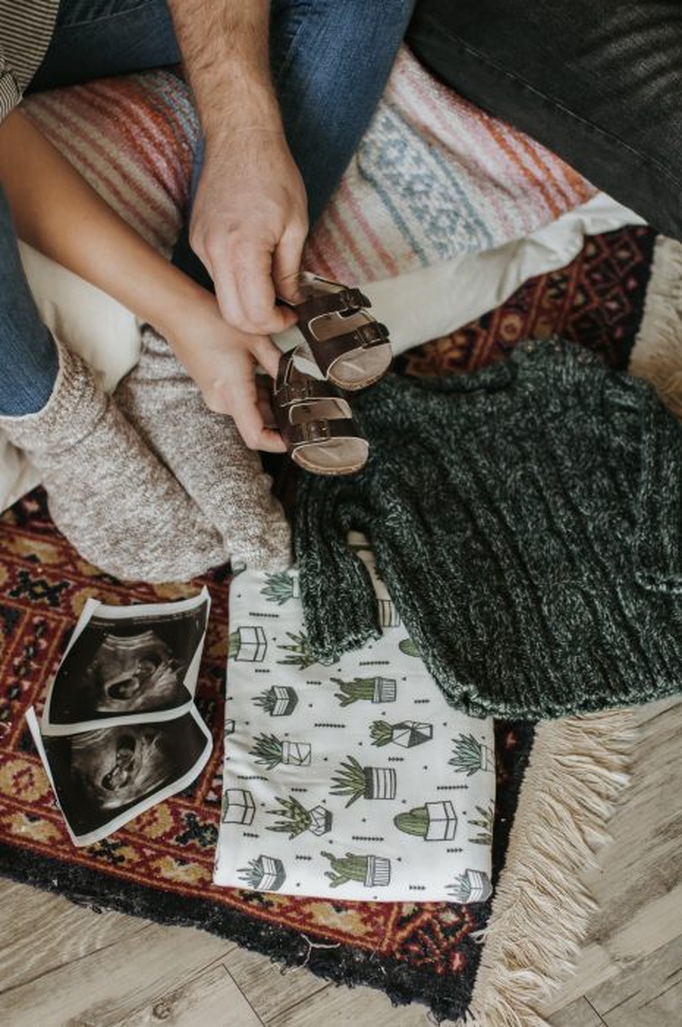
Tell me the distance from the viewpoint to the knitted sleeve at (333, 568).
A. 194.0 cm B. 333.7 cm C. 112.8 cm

C

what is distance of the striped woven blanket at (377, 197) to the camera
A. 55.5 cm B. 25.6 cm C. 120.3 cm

C

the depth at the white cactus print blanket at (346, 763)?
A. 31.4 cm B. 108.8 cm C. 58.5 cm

B

